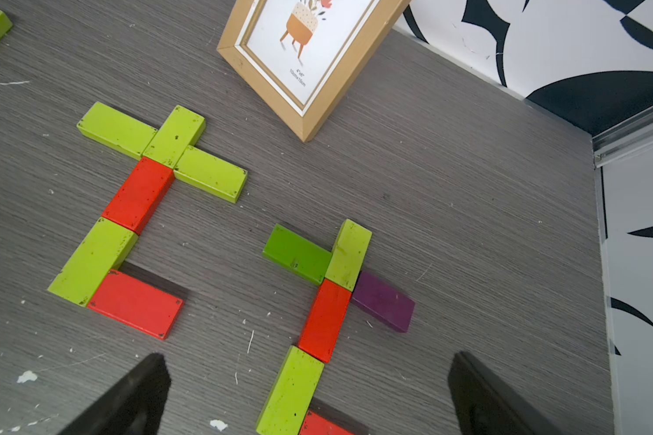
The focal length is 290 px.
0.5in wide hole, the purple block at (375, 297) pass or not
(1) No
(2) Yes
1
